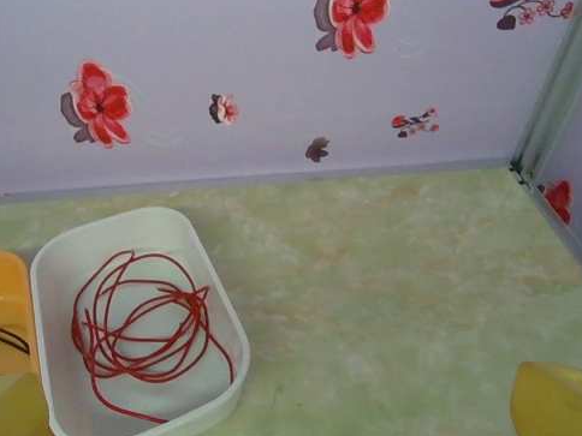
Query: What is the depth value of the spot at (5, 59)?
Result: 52.0 cm
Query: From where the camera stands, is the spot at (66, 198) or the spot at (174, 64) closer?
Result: the spot at (174, 64)
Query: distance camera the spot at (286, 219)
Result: 59.3 cm
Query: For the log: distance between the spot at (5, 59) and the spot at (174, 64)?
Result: 19.5 cm
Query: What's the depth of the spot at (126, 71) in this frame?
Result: 55.0 cm
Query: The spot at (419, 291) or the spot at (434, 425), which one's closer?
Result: the spot at (434, 425)
